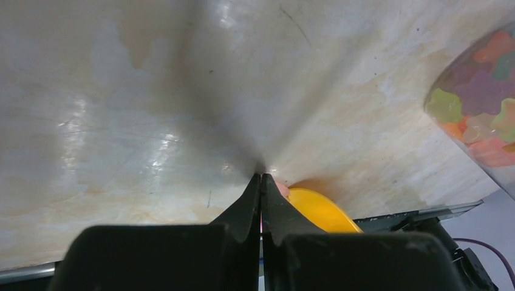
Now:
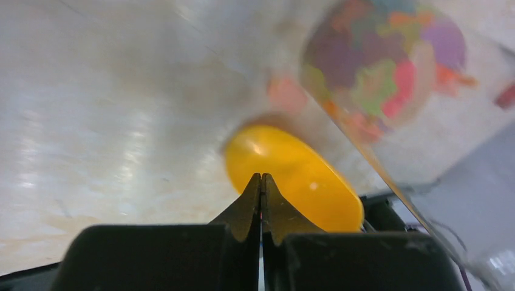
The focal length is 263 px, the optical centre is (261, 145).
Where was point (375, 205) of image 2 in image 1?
[425, 220]
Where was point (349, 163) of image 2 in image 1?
[421, 178]
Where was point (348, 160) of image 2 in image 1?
[422, 175]
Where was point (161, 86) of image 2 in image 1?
[326, 102]
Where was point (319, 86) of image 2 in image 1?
[450, 109]
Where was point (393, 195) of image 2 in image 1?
[444, 213]
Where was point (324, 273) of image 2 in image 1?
on the gripper
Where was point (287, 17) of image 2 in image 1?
[441, 48]
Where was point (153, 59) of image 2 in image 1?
[334, 80]
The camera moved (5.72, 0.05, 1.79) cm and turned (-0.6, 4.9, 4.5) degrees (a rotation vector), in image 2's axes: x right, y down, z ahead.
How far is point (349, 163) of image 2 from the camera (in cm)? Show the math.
Same point in image 1: (421, 178)
Lens distortion: small
Corrected for the turn = (421, 178) rotated by (0.6, -4.9, -4.5) degrees = (393, 163)
Disparity in x = 393 - 349 = 44 px
Pixels from centre = 393 - 261 = 132 px
Depth = (focal length · move right - pixels from centre · move ahead) / disparity = (263 · 5.72 - 132 · 1.79) / 44 = (1504.36 - 236.28) / 44 = 1268.08 / 44 = 28.8 cm
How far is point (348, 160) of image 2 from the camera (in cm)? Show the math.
Same point in image 1: (422, 175)
Lens distortion: small
Corrected for the turn = (422, 175) rotated by (0.6, -4.9, -4.5) degrees = (394, 160)
Disparity in x = 394 - 348 = 46 px
Pixels from centre = 394 - 261 = 133 px
Depth = (focal length · move right - pixels from centre · move ahead) / disparity = (263 · 5.72 - 133 · 1.79) / 46 = (1504.36 - 238.07) / 46 = 1266.29 / 46 = 27.5 cm
